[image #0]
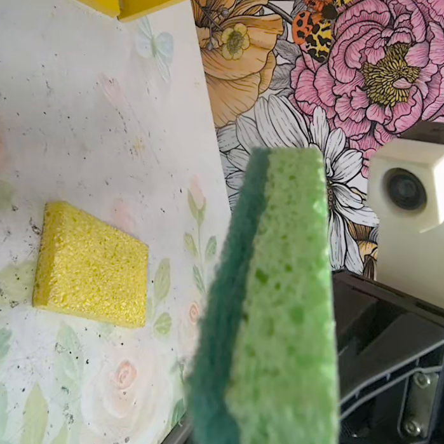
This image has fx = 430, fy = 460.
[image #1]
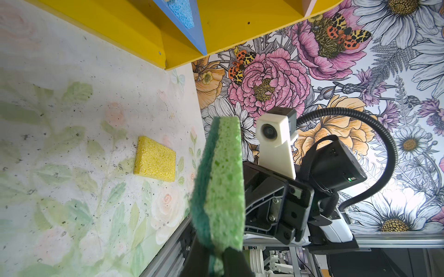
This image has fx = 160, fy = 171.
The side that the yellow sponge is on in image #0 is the left.
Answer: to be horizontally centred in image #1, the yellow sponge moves right.
